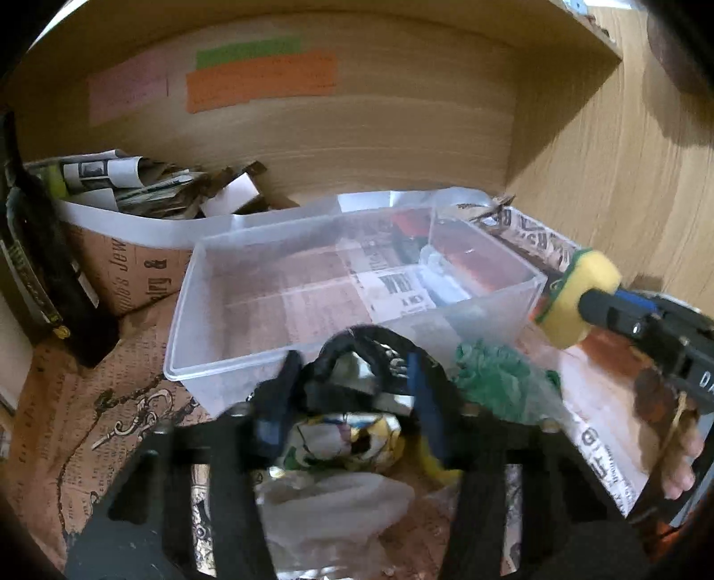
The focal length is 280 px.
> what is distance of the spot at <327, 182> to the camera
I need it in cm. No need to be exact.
Somewhere near 38 centimeters.
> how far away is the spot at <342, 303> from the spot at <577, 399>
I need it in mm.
That's roughly 234 millimeters.
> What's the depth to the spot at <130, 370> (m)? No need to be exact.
Estimated at 0.18 meters.
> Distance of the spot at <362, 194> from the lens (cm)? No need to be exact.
I'd estimate 40 centimeters.
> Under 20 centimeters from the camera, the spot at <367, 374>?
Yep.
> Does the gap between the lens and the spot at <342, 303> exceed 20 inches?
Nope.
